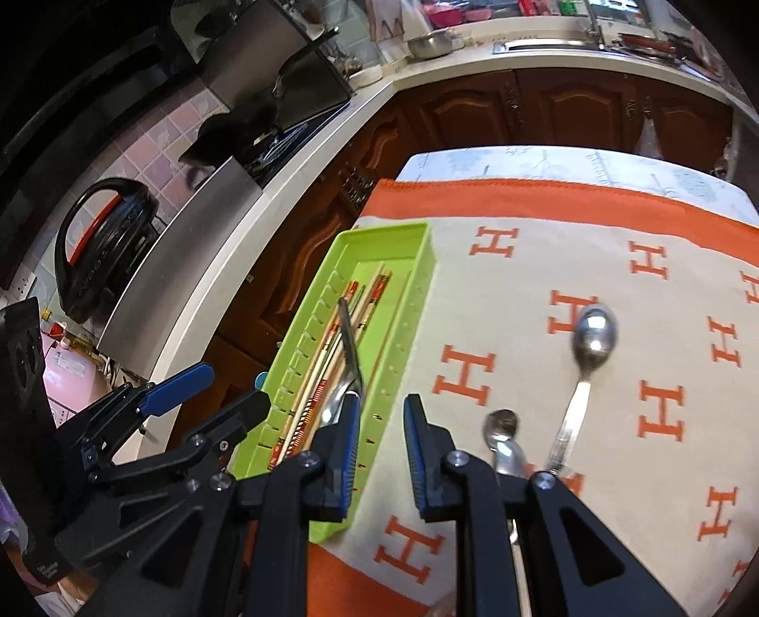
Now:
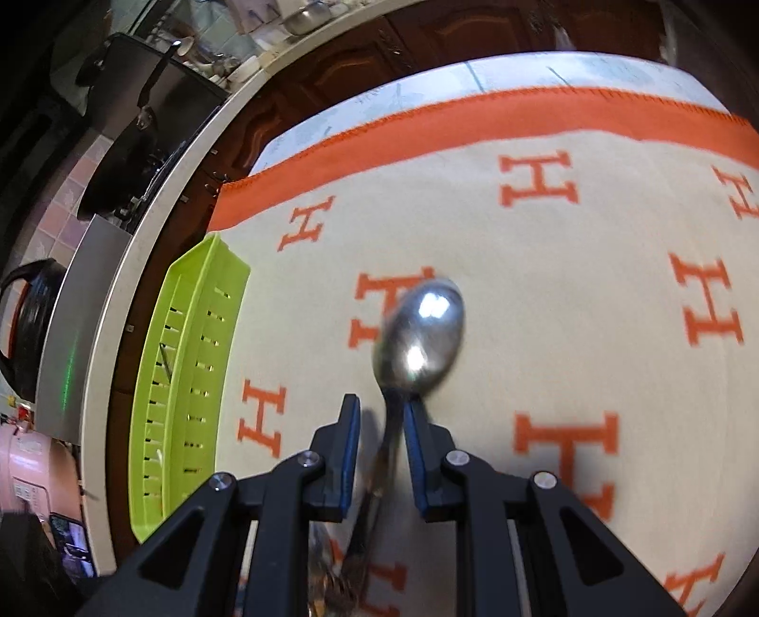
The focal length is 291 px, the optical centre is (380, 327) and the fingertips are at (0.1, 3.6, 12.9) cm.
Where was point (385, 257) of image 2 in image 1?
[567, 284]
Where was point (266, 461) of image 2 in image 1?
[470, 408]
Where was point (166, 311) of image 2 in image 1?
[329, 272]
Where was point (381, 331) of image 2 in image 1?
[572, 328]
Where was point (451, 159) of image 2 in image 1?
[600, 232]
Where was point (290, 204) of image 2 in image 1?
[472, 221]
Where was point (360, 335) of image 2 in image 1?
[556, 327]
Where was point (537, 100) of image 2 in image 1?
[648, 204]
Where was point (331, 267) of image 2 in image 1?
[526, 279]
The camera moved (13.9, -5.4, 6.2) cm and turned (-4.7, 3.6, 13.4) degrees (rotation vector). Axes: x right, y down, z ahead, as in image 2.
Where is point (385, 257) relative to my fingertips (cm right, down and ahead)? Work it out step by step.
Same point in image 1: (567, 284)
Lens distortion: too large to triangulate
Depth ~ 16.7 cm
Right of the camera = (x - centre x) * depth / focal length = (385 - 380) * 16.7 / 291 = 0.3 cm
Down from the camera = (y - centre y) * depth / focal length = (257 - 327) * 16.7 / 291 = -4.0 cm
Offset = (right, down, depth) - fingertips = (0.3, -4.0, 16.7) - (0.1, 3.6, 12.9) = (0.2, -7.6, 3.8) cm
Between the fingers? no
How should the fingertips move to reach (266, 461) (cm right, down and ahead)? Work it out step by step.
Same point in image 1: (470, 408)
Lens distortion: too large to triangulate
Depth ~ 16.0 cm
Right of the camera ~ -7.2 cm
Down from the camera ~ 8.5 cm
Offset = (right, down, depth) - fingertips = (-7.2, 8.5, 16.0) - (0.1, 3.6, 12.9) = (-7.3, 4.9, 3.1) cm
Between the fingers? no
